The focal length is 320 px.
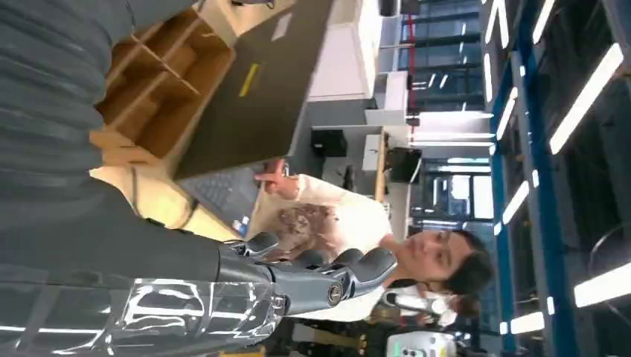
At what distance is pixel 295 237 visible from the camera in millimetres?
981

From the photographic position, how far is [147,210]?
1.579ft
